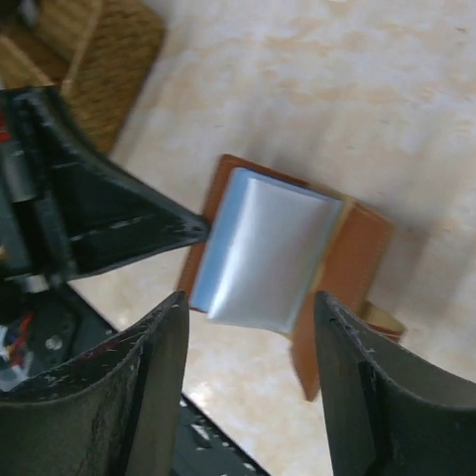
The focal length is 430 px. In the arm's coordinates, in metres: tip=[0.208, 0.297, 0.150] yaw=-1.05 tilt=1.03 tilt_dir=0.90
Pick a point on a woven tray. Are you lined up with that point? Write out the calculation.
Woven tray: pixel (88, 50)
Going straight down, the gripper lands at: (368, 284)
Offset right in the picture ~ -0.184 m
Offset up in the picture ~ 0.167 m
Picture right, in the arm's axes = (cos(yaw), sin(yaw)) = (cos(-1.05), sin(-1.05)) = (0.498, -0.867)
Picture up, in the arm's axes = (-sin(yaw), cos(yaw)) = (0.867, 0.498)
Move = offset right * picture right + offset up * picture up = -0.184 * (0.498, -0.867) + 0.167 * (0.867, 0.498) = (0.053, 0.243) m
Goal = tip + move = (0.208, 0.297) + (0.053, 0.243) = (0.261, 0.540) m
Length of the move = sqrt(0.053**2 + 0.243**2) = 0.249 m
Lined up (within 0.02 m)? 0.249 >= 0.02, so no
